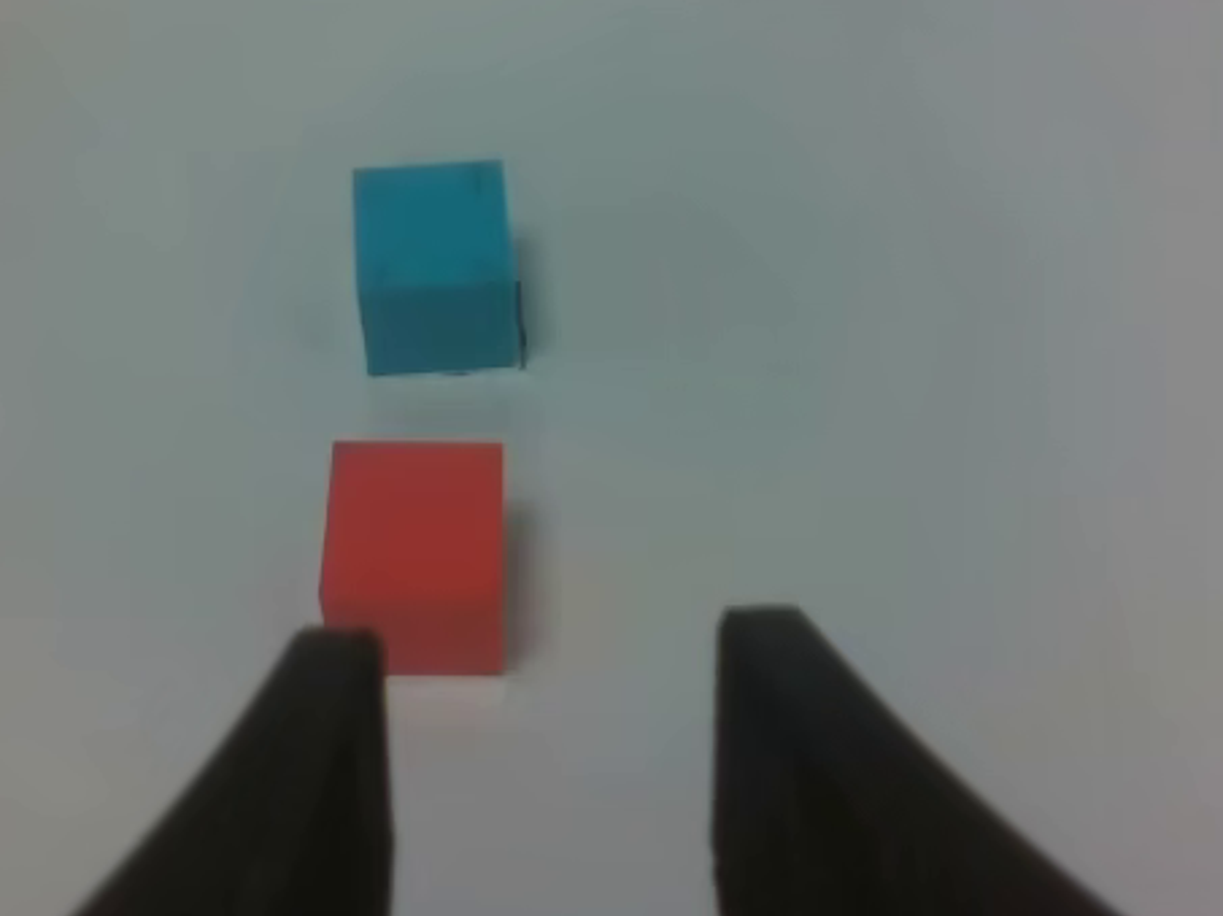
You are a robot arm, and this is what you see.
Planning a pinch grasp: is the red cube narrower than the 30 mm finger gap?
no

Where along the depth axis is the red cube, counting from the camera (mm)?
366 mm

